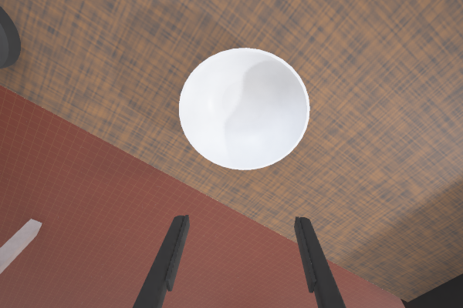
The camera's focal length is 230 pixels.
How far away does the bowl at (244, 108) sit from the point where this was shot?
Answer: approx. 0.326 meters
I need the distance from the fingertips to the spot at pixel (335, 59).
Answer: approx. 0.249 meters
